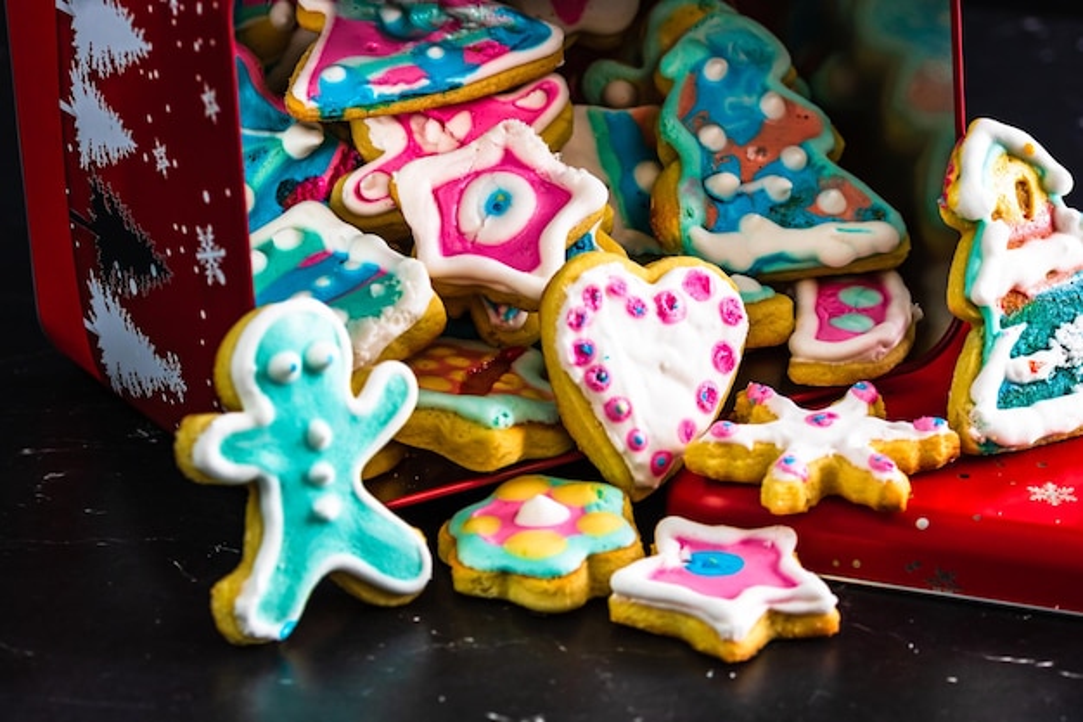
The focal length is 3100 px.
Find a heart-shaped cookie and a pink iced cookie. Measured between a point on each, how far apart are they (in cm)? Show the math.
Heart-shaped cookie: at (640, 359), depth ≈ 79.1 cm
Pink iced cookie: at (820, 449), depth ≈ 76.8 cm
Gap across the image ≈ 4.9 cm
Depth gap = 79.1 - 76.8 = 2.3 cm
Straight-line distance = √(gap across the image² + depth gap²) = √(4.9² + 2.3²) = 5.4 cm
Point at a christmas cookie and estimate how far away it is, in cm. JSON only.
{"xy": [303, 471], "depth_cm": 71.6}
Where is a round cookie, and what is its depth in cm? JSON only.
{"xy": [540, 542], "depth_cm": 74.5}
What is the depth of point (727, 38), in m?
0.88
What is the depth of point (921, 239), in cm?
86.5
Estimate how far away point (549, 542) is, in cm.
74.5
